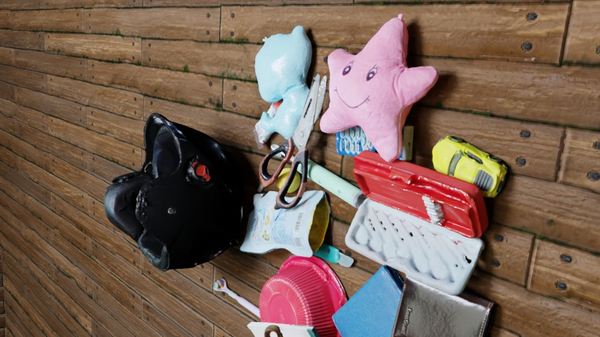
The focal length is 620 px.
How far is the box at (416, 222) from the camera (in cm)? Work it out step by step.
Edges: (352, 172), (488, 221)
Real size ≈ 18.5 cm
Apparent size = √((488 − 352)² + (221 − 172)²) = 145 px
Distance = focal length × real size / apparent size = 620 × 18.5 / 145 = 79.1 cm
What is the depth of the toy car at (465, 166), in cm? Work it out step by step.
Edges: (433, 147), (504, 185)
Real size ≈ 9.7 cm
Apparent size = √((504 − 433)² + (185 − 147)²) = 81 px
Distance = focal length × real size / apparent size = 620 × 9.7 / 81 = 74.2 cm
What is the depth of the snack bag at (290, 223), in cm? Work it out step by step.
Edges: (247, 223), (328, 223)
Real size ≈ 13.4 cm
Apparent size = 328 − 247 = 81 px
Distance = focal length × real size / apparent size = 620 × 13.4 / 81 = 102.6 cm
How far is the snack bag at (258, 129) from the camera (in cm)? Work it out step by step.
Edges: (278, 100), (259, 149)
Real size ≈ 8.8 cm
Apparent size = √((278 − 259)² + (149 − 100)²) = 53 px
Distance = focal length × real size / apparent size = 620 × 8.8 / 53 = 102.9 cm
